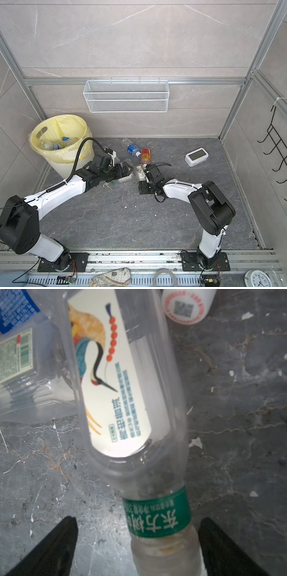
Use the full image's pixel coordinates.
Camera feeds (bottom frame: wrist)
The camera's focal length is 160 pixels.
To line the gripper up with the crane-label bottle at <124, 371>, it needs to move 0.2 inches to the left.
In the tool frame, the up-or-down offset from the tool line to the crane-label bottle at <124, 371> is 3.1 inches up.
